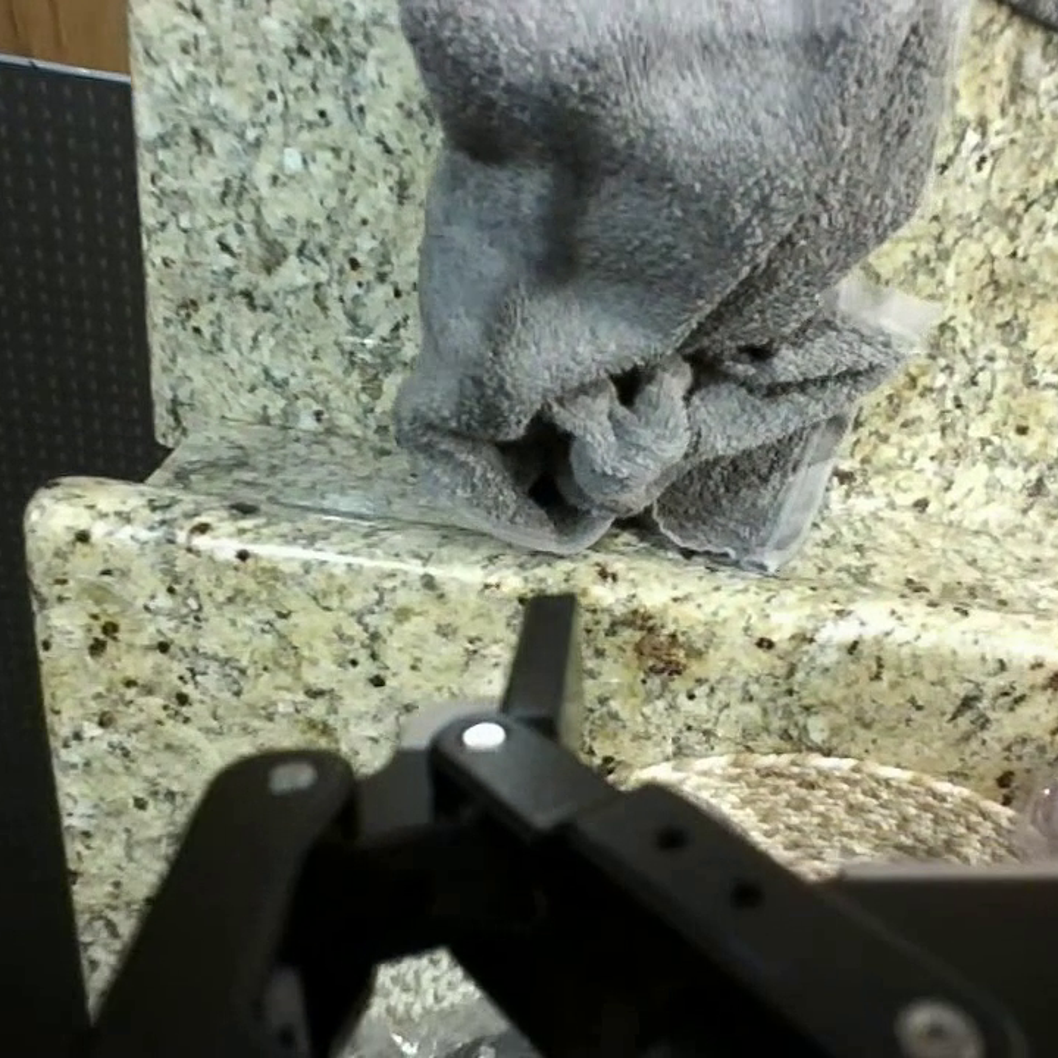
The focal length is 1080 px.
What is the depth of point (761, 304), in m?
0.34
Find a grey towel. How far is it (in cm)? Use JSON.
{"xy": [672, 221], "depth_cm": 30.6}
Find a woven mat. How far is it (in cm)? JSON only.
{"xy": [826, 800], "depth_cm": 45.4}
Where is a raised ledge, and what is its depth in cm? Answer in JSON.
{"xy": [348, 617], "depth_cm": 41.2}
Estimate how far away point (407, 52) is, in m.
0.42
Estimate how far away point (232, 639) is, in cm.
41.6
